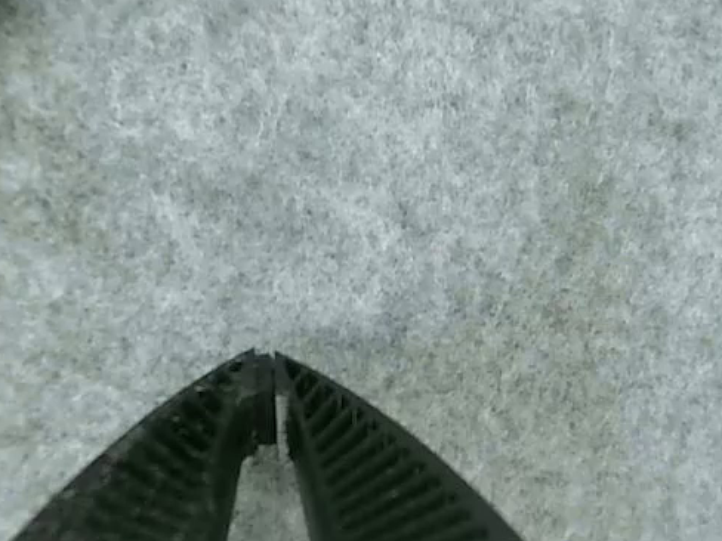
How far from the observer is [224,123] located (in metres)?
0.16

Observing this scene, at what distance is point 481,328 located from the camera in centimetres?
17.0

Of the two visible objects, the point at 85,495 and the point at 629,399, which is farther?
the point at 629,399

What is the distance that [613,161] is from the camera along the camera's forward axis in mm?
181

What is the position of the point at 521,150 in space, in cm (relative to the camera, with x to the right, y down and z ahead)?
(4.1, -3.1, 17.7)

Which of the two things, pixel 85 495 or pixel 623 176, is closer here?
pixel 85 495

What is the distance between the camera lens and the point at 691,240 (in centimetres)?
18.3

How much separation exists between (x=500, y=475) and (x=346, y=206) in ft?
0.24

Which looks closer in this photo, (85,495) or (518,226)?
(85,495)

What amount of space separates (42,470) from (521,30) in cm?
15.5

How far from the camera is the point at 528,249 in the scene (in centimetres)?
17.5

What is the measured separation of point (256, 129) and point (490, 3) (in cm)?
6.9

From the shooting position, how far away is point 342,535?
0.295ft

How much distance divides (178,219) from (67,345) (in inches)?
1.49

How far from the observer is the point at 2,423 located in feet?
0.45

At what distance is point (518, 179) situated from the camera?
17.6 cm

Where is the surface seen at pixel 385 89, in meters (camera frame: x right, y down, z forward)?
(0.006, -0.045, 0.169)

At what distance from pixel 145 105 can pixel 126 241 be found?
34 millimetres

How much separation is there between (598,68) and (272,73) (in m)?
0.09

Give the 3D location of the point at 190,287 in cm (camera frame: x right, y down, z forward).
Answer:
(-4.0, 0.4, 15.6)

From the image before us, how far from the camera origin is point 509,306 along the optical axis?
0.566ft
